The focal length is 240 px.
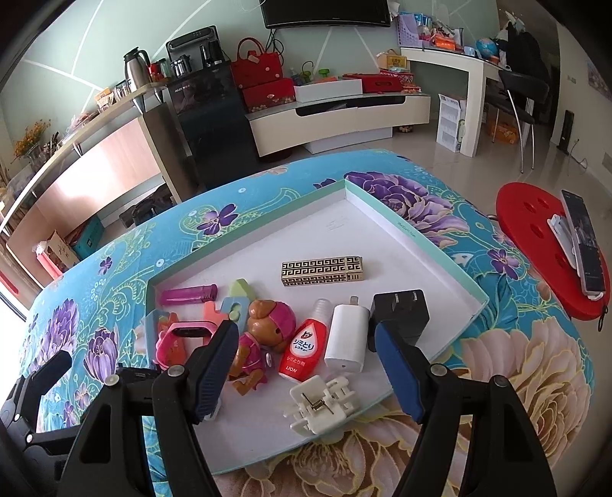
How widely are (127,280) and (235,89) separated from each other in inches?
40.87

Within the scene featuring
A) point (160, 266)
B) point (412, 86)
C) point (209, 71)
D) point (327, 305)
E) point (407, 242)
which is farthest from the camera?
point (412, 86)

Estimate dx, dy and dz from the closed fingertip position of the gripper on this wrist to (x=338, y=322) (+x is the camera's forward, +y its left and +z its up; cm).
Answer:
(3.2, -2.3, -0.6)

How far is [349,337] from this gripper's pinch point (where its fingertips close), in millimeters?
39

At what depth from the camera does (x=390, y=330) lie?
9.9 cm

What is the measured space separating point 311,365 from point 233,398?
0.252 feet

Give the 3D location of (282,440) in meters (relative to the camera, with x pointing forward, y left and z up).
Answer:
(0.145, 0.018, -0.139)

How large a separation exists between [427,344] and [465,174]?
139.4cm

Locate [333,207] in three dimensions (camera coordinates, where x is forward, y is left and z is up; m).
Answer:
(0.305, -0.038, 0.075)

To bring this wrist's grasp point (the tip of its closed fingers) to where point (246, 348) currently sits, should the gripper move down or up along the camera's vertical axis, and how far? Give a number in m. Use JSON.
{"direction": "down", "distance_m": 0.027}

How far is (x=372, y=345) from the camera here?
0.170 metres

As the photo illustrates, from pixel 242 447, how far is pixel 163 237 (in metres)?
0.324

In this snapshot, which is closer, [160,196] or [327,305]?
[327,305]

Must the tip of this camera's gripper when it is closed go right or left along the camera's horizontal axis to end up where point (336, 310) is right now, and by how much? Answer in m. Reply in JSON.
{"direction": "right", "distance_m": 0.022}

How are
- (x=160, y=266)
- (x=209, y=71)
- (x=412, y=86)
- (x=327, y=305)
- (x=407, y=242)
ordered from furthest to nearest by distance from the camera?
1. (x=412, y=86)
2. (x=209, y=71)
3. (x=160, y=266)
4. (x=407, y=242)
5. (x=327, y=305)

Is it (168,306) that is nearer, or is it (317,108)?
(168,306)

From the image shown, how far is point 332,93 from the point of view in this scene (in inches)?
43.74

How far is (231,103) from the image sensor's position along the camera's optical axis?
91.6 centimetres

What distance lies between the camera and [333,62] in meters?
1.185

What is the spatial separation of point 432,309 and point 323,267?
113 millimetres

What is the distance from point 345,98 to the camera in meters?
1.128

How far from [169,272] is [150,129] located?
828mm

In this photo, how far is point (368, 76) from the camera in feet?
3.759

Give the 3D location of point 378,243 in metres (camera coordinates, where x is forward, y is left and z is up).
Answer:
(0.255, -0.083, 0.022)

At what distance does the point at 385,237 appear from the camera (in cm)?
25.8

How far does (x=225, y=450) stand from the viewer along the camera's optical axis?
141 millimetres
